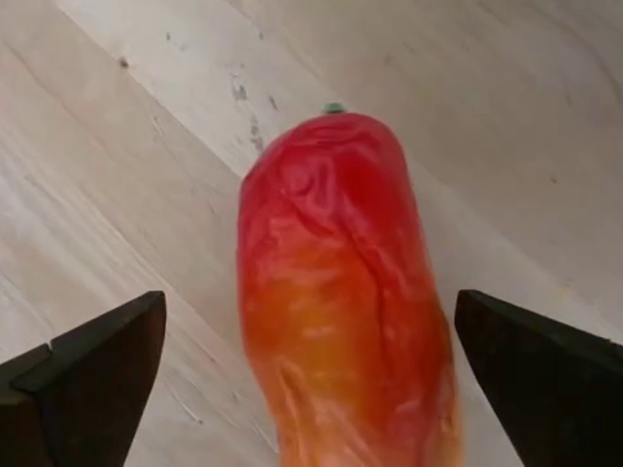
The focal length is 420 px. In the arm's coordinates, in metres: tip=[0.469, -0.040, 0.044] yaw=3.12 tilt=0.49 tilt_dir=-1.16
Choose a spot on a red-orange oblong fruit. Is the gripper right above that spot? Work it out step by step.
Red-orange oblong fruit: at (347, 331)
Spot straight below the gripper: (310, 306)
Gap right in the picture ≈ 0.009 m
Gap up in the picture ≈ -0.005 m
Picture right, in the arm's axes = (cos(yaw), sin(yaw)) = (cos(3.12), sin(3.12)) = (-1.000, 0.022)
Picture up, in the arm's axes = (-sin(yaw), cos(yaw)) = (-0.022, -1.000)
Move = gap right * picture right + gap up * picture up = 0.009 * (-1.000, 0.022) + (-0.005) * (-0.022, -1.000) = (-0.009, 0.005) m
Target = tip + move = (0.469, -0.040) + (-0.009, 0.005) = (0.460, -0.035) m
Distance to move = sqrt((-0.009)^2 + 0.005^2) = 0.010 m
Lined up (within 0.02 m)? 0.010 < 0.02, so yes
